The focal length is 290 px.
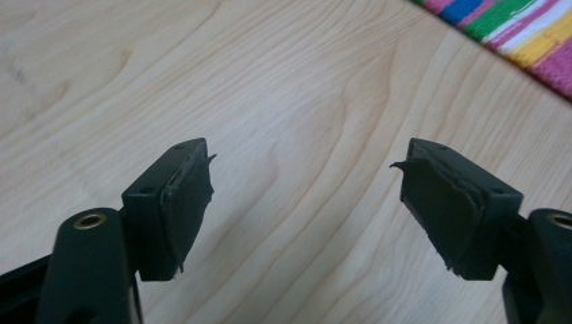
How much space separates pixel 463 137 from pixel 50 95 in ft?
0.685

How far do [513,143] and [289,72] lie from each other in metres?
0.129

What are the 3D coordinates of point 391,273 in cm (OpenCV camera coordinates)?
(4.5, 4.7, 12.3)

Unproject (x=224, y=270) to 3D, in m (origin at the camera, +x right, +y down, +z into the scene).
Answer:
(-0.024, 0.043, 0.115)

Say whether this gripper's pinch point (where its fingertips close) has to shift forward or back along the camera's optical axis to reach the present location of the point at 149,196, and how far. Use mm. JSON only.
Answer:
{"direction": "back", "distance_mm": 44}

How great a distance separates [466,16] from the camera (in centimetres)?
19.1

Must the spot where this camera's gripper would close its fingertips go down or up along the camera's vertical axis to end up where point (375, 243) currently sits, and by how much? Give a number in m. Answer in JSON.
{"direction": "down", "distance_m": 0.034}

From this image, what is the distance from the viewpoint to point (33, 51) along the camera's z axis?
14.6 centimetres

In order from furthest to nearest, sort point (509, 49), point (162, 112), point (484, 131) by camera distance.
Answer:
point (509, 49), point (484, 131), point (162, 112)

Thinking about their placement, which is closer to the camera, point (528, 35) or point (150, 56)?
point (150, 56)

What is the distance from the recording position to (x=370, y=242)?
12.8 centimetres

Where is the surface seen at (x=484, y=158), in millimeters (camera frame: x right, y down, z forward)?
(105, -2, 154)

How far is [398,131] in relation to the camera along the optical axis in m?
0.153

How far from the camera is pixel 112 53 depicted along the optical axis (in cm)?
15.1

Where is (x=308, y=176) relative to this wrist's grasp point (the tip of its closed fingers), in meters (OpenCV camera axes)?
(0.000, 0.005, 0.025)

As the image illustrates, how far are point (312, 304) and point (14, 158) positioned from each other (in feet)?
0.452

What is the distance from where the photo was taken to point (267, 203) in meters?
0.129

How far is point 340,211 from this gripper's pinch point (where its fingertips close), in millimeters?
32

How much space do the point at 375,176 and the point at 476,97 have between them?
0.286 feet

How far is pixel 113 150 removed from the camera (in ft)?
0.426

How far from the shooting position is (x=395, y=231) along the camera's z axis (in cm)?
13.1

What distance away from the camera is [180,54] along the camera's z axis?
6.17 inches

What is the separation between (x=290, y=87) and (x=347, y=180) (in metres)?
0.058

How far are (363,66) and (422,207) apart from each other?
4.16 inches

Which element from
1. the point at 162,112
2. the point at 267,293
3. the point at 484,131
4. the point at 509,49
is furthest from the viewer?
the point at 509,49

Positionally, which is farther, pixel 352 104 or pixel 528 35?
pixel 528 35

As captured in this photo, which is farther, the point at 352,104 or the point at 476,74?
the point at 476,74
